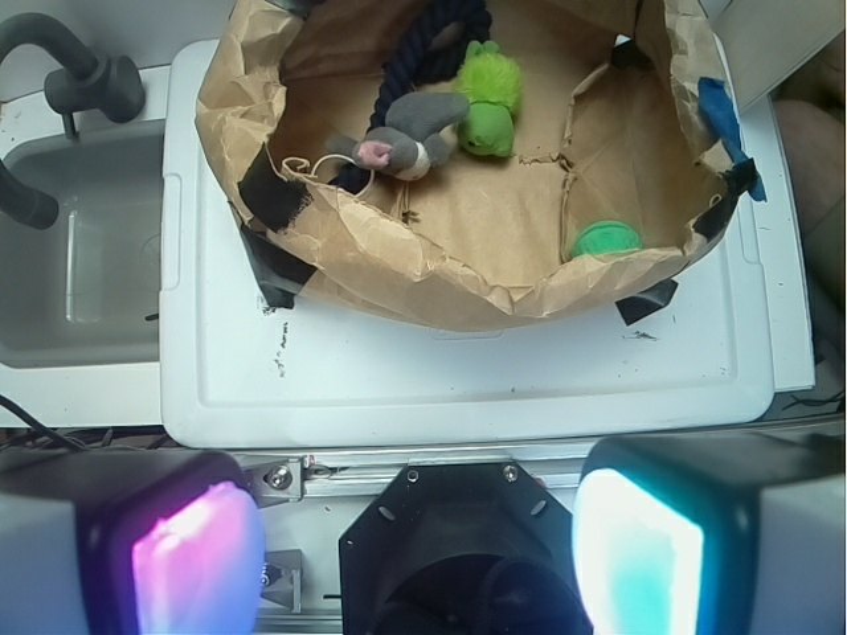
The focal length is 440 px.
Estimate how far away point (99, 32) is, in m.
0.289
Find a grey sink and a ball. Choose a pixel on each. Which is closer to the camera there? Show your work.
Grey sink: pixel (78, 250), depth: about 37.9 cm
Ball: pixel (605, 240), depth: about 24.5 cm
Compare the depths: 24.5 < 37.9
Closer: ball
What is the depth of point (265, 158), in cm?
16.7
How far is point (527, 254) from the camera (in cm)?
28.4
